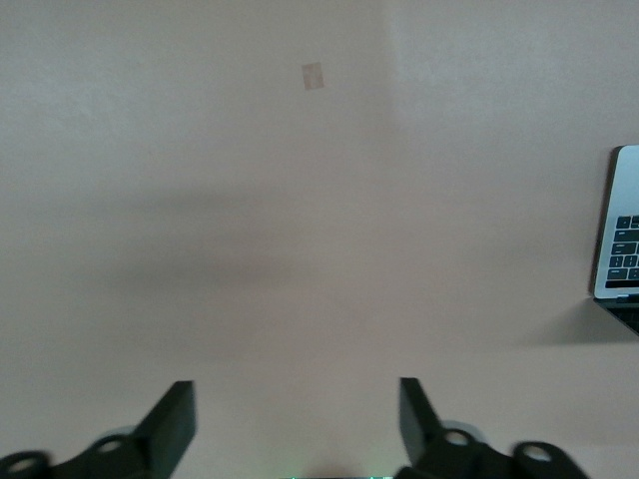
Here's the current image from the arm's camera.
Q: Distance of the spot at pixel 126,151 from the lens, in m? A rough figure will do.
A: ~0.50 m.
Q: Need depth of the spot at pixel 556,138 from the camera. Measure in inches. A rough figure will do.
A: ~19 in.
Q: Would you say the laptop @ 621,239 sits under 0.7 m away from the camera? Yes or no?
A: Yes.
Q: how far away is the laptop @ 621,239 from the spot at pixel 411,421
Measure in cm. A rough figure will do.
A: ~54 cm.
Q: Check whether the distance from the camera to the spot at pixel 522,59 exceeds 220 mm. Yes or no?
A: Yes.
